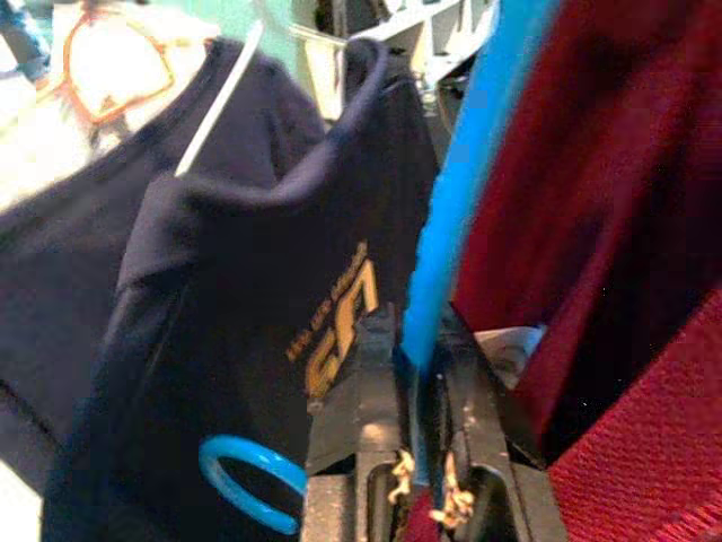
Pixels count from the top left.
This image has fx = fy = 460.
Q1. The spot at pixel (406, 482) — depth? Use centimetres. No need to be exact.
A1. 6 cm

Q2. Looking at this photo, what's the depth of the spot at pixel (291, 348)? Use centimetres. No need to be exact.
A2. 27 cm

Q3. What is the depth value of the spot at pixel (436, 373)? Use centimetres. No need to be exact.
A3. 8 cm

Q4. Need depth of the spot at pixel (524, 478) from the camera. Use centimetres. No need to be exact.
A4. 6 cm

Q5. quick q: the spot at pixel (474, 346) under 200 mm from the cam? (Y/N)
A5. Y

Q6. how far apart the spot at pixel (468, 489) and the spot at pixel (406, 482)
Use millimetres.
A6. 9 mm

